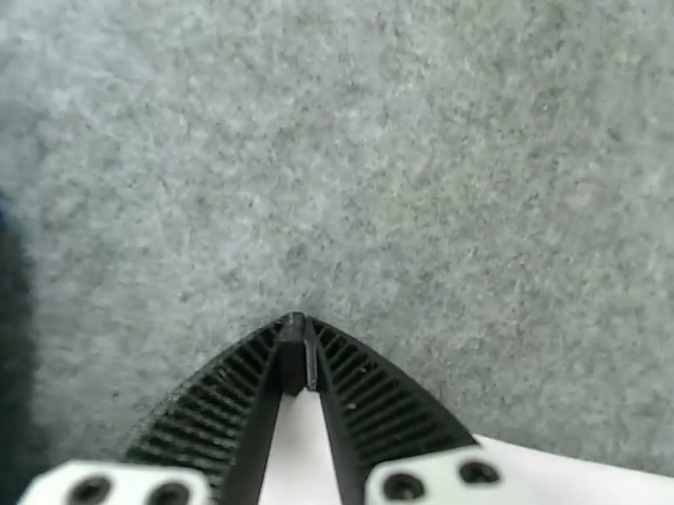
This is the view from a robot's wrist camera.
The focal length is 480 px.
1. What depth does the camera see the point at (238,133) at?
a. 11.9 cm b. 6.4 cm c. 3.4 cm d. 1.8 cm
a. 11.9 cm
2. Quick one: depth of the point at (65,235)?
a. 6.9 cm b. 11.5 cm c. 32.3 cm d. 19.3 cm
b. 11.5 cm
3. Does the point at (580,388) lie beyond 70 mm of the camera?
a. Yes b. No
a. Yes
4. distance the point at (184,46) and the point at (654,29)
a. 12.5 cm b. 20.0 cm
a. 12.5 cm
